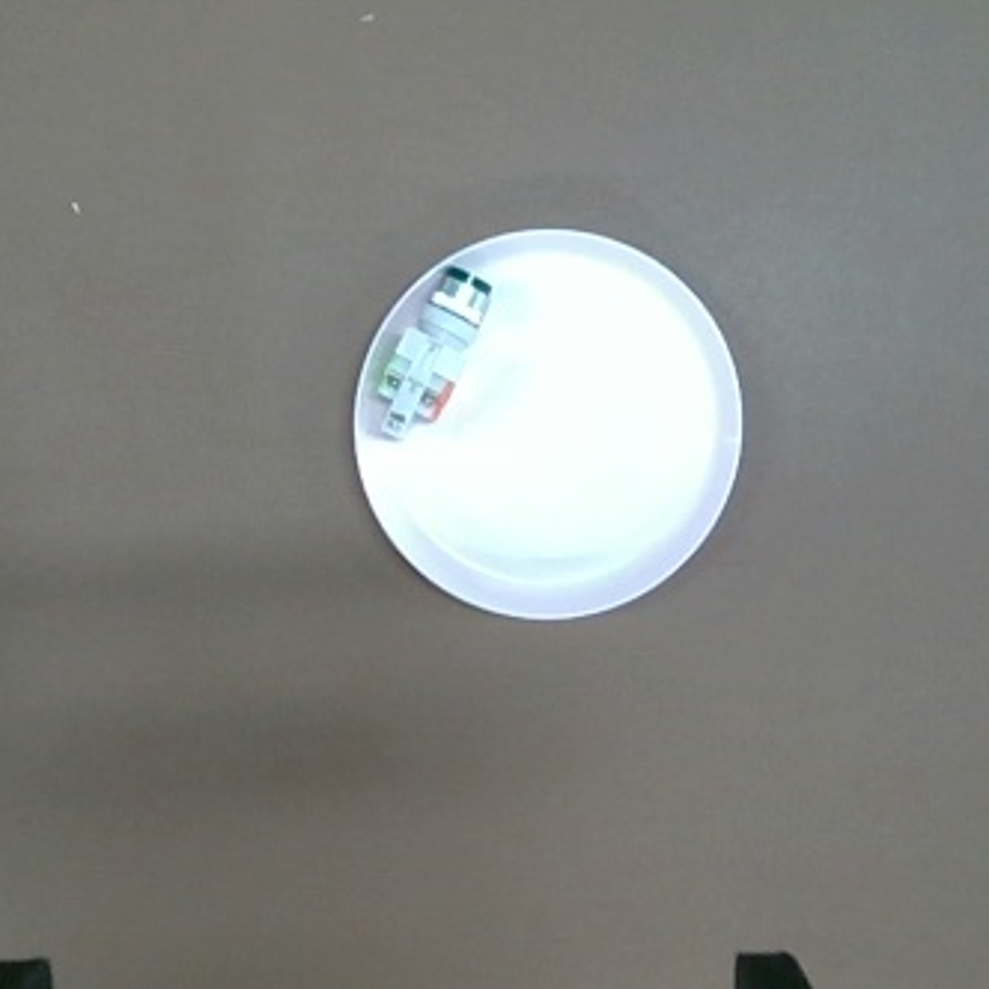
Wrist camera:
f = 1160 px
The forward offset of the plate at (573, 472) from the gripper's fingertips along the gripper's pointing direction is 0.411 metres.
Centering the tool tip on the plate at (573, 472) calls for a sideways translation of 0.064 metres to the right.
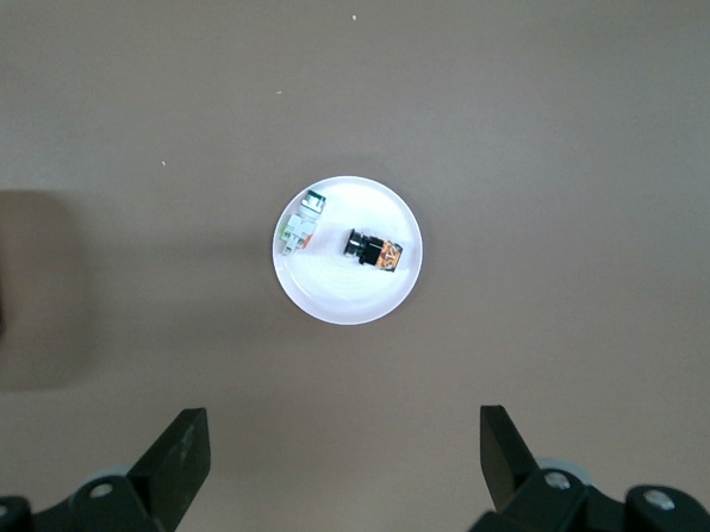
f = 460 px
The forward offset of the plate at (341, 290) from the gripper's fingertips along the gripper's pointing direction is 0.425 metres.
Centering the tool tip on the plate at (341, 290) calls for a sideways translation of 0.028 metres to the left.
